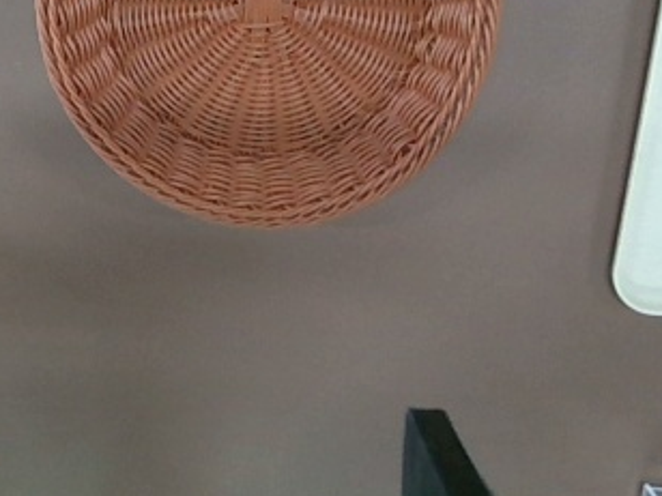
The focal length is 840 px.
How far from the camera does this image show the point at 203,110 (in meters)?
0.572

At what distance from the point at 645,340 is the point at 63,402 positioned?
452mm

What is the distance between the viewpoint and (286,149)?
585 mm

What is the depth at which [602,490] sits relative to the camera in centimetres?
71.3

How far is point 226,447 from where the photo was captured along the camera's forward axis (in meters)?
0.687

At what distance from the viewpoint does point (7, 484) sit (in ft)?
2.272

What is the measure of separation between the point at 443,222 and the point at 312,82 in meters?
0.144

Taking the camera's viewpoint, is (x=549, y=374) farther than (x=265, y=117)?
Yes

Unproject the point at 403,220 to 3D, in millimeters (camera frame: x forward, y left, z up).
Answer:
(623, -51, 22)

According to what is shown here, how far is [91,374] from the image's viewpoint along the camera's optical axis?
25.94 inches

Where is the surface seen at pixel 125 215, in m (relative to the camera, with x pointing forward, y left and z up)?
(0.612, 0.154, 0.024)

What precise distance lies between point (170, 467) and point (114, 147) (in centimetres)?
28.9

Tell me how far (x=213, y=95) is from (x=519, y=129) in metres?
0.216

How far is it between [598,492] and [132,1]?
1.723ft

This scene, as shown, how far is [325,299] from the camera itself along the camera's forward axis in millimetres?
644

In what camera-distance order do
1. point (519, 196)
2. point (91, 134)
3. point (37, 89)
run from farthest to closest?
point (519, 196) → point (37, 89) → point (91, 134)

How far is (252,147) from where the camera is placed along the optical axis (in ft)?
1.913

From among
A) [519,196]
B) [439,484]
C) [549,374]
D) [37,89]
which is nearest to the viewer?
[439,484]

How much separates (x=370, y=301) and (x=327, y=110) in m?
0.154

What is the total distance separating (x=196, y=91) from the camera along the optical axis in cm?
56.7

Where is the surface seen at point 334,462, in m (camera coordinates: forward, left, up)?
(0.696, 0.000, -0.171)

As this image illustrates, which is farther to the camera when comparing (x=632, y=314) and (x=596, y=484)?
(x=596, y=484)

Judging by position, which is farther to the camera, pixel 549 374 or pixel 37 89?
pixel 549 374
